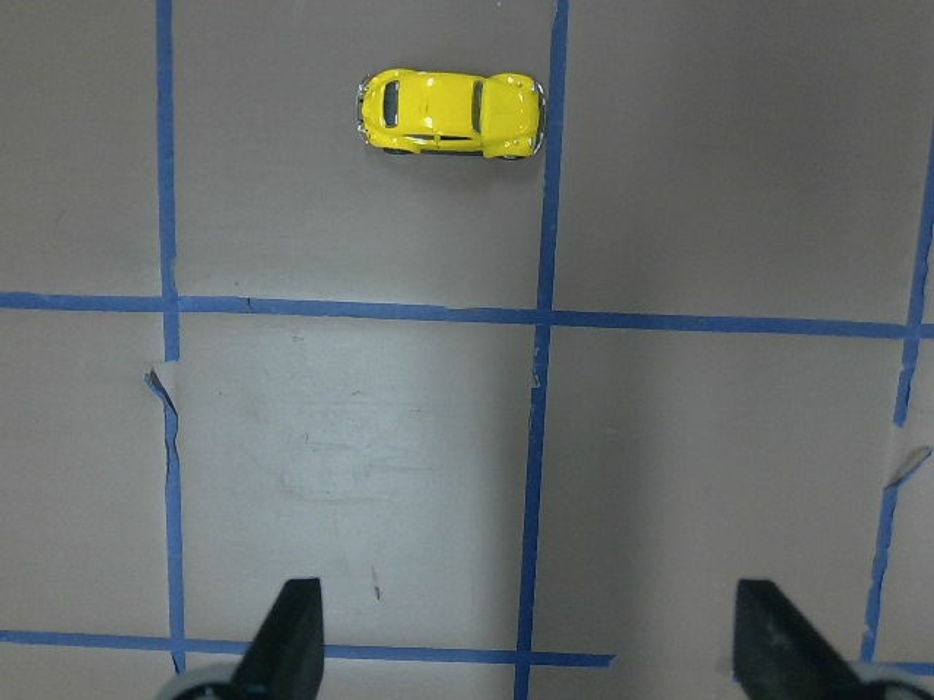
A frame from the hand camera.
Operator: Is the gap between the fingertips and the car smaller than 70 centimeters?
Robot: yes
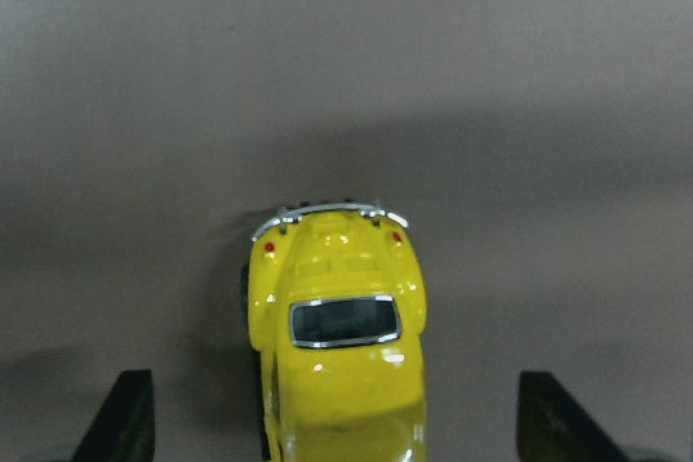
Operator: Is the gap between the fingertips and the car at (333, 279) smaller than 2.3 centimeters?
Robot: no
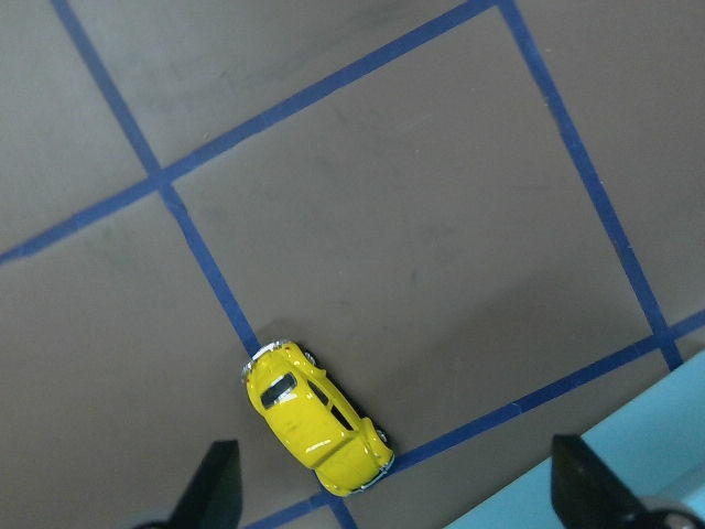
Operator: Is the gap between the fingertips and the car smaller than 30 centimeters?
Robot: yes
